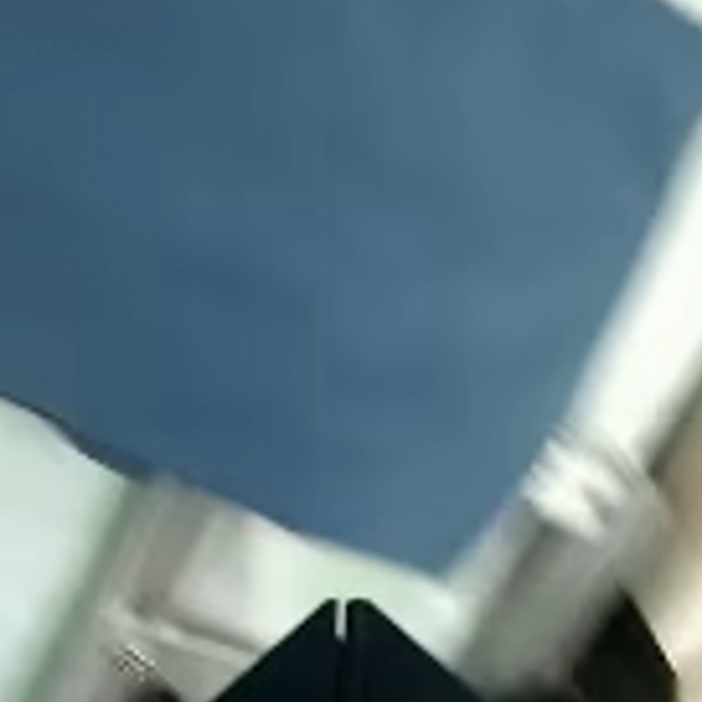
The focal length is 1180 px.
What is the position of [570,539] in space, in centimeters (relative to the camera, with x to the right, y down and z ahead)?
(8.3, 7.2, 44.8)

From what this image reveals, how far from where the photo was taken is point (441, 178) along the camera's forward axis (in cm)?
33.9

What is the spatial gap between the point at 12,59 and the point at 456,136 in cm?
12.1

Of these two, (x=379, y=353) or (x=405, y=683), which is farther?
(x=379, y=353)

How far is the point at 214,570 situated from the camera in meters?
0.410

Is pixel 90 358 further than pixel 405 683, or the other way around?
pixel 90 358

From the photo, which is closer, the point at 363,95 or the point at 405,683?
the point at 405,683

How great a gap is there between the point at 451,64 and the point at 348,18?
0.105 feet

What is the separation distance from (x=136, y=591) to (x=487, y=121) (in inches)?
7.78

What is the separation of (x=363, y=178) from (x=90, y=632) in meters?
0.190

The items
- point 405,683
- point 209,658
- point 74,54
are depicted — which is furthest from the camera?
point 209,658

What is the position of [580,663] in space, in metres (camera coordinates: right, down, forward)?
(0.094, 0.128, 0.479)

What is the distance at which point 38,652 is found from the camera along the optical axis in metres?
0.407

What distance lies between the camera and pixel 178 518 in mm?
395

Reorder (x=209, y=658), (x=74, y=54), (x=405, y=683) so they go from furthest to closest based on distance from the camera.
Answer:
(x=209, y=658)
(x=74, y=54)
(x=405, y=683)

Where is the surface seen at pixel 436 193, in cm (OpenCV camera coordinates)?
(2.4, -4.5, 34.1)

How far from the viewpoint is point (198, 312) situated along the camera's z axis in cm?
33.6

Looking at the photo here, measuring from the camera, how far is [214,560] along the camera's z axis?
40.8 centimetres

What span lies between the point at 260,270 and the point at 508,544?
0.540 ft

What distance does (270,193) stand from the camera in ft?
1.071

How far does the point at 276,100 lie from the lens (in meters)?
0.317

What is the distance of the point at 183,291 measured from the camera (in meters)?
0.332
